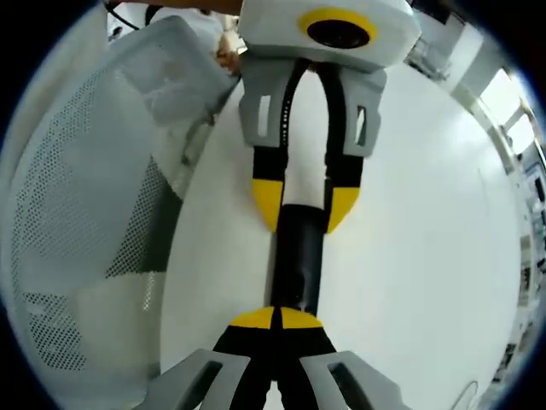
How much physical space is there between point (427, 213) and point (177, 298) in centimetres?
29.5

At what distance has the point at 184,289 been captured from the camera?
137 mm

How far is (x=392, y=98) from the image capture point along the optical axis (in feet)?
0.754

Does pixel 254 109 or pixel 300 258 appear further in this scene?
pixel 300 258

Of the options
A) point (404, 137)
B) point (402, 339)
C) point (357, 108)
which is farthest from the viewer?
point (404, 137)

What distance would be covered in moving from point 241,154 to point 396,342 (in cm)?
26.8

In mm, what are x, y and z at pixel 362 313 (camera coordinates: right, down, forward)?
(84, 91, 139)

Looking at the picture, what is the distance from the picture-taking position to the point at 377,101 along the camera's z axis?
0.258ft

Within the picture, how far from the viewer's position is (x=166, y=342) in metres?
0.121

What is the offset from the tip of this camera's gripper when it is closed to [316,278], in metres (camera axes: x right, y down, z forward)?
(0.022, -0.008, 0.004)

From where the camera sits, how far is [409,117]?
0.218 metres

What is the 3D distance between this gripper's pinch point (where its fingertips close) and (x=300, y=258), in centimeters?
2.7

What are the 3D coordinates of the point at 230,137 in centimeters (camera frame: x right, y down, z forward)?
(-4.7, -8.7, 18.1)

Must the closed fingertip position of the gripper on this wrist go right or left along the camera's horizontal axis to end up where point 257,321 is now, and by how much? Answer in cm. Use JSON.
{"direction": "left", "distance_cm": 2.0}

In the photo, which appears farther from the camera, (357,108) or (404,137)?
(404,137)

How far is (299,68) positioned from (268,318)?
0.144 m

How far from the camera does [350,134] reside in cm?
9.5

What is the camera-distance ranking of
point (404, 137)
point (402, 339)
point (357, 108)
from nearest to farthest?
point (357, 108) < point (402, 339) < point (404, 137)

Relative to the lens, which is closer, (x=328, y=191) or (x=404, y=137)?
(x=328, y=191)

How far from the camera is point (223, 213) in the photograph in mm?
158

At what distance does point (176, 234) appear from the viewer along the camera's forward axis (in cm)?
15.0

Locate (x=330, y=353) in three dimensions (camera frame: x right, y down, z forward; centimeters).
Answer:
(2.4, 5.7, 5.7)

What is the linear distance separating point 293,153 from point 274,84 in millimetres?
97

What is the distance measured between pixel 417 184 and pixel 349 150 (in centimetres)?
16.0

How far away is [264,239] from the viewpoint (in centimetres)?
15.3

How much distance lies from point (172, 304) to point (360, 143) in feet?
0.650

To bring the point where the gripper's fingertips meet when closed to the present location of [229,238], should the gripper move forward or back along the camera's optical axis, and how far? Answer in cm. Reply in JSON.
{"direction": "forward", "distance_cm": 2.4}
